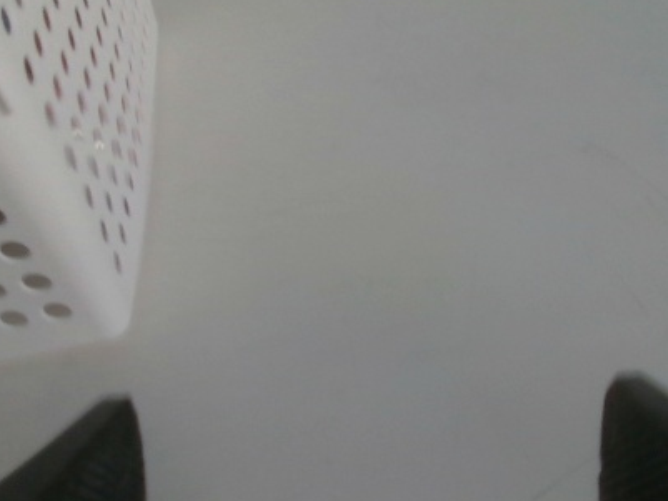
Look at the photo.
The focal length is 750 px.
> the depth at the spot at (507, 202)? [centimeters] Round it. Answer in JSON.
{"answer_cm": 29}
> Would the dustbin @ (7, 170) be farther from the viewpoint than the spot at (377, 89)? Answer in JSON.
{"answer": false}
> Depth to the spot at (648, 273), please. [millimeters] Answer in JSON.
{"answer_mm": 254}
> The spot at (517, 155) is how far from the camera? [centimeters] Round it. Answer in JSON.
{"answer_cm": 31}
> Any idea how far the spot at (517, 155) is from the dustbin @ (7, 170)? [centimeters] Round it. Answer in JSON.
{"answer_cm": 19}
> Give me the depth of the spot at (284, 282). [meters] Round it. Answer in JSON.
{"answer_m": 0.28}
